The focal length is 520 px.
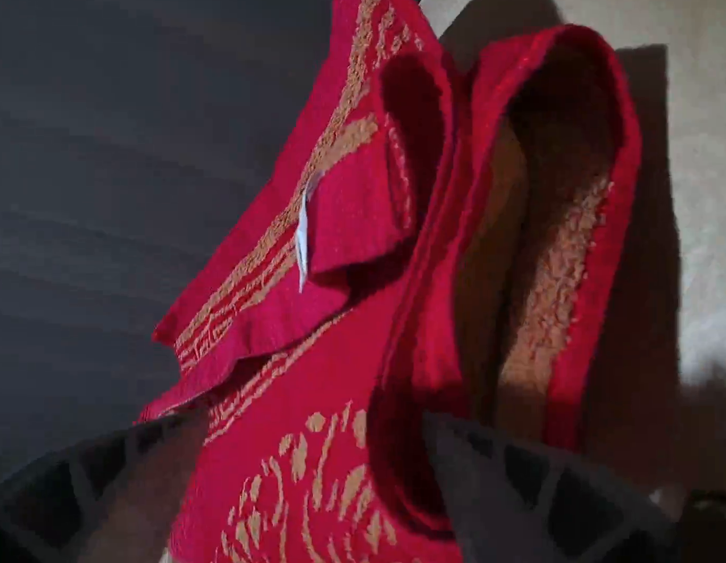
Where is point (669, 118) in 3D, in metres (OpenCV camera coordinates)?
(0.083, -0.043, 0.133)

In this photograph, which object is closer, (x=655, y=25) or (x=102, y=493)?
(x=102, y=493)

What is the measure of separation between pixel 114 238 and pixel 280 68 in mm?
501

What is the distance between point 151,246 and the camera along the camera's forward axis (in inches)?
40.99

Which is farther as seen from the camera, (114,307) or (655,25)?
(114,307)

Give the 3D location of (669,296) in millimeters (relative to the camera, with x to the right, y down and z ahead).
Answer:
(77, 4, 127)

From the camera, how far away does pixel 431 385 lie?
0.447 ft

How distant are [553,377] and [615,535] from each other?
64mm

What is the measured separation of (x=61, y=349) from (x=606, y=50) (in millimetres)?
1425

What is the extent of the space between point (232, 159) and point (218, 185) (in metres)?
0.070

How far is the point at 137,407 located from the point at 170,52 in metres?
1.190

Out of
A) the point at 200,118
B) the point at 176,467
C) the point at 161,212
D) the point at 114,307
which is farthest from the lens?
the point at 114,307

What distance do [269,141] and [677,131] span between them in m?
0.849

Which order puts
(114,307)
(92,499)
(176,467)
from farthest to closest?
(114,307), (176,467), (92,499)

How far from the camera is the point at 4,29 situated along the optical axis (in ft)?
2.113

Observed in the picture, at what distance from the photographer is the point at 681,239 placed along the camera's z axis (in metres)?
0.127

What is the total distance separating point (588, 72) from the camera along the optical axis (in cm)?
13.5

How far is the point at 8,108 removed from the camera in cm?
74.0

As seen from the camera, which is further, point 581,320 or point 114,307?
point 114,307

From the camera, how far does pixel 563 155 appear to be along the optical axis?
0.144m

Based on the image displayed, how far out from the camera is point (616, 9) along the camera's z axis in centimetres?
15.1

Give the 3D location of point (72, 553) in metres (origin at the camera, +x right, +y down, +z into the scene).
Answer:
(-0.041, 0.039, 0.065)

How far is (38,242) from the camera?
962 millimetres
